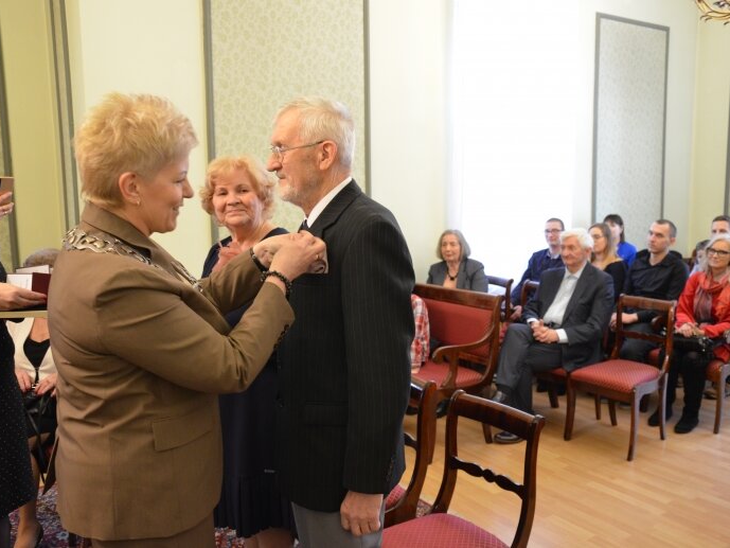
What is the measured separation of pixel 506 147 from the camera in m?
5.63

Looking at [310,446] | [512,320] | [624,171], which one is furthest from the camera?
[624,171]

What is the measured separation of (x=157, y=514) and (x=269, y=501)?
656 mm

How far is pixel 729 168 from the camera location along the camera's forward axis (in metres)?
6.95

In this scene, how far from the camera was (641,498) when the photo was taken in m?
3.04

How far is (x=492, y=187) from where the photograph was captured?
18.4 feet

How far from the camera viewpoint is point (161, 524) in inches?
45.2

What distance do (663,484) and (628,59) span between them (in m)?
4.75

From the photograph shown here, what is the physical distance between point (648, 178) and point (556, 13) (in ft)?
7.11

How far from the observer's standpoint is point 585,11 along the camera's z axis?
19.9 ft

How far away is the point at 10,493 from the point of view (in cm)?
173

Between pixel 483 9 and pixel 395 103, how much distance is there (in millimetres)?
1217

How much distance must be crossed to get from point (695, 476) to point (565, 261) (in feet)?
5.05

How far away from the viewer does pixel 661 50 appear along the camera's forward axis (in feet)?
22.2

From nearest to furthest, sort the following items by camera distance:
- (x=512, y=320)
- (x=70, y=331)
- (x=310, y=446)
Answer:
(x=70, y=331) < (x=310, y=446) < (x=512, y=320)

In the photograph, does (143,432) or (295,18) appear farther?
(295,18)

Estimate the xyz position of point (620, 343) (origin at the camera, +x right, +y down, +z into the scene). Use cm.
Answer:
(169, 46, 421)

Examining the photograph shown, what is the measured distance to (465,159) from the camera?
541 centimetres

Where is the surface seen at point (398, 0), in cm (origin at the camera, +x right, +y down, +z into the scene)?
(26, -209, 489)

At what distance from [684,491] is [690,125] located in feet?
17.6

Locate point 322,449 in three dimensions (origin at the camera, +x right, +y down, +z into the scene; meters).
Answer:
(-0.09, 0.37, 1.34)

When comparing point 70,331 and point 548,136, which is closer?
point 70,331

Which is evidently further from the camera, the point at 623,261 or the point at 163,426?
the point at 623,261
